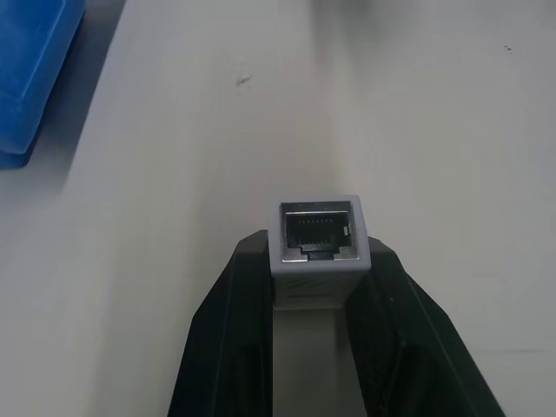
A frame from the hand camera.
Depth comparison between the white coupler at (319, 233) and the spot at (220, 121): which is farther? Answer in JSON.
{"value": "spot at (220, 121)"}
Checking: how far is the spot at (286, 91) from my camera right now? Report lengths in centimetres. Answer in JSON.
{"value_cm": 14}
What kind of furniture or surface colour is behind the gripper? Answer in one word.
White
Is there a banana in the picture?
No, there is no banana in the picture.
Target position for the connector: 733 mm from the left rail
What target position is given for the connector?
The target position is 733 mm from the left rail.
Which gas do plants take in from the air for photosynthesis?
Plants take in carbon dioxide for photosynthesis.
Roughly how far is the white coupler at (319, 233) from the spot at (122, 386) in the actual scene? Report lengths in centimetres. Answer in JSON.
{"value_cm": 7}
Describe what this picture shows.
A gripper with two black fingers holds a small pale block with a network-style socket over a plain light surface, with part of a blue object in the top left corner.
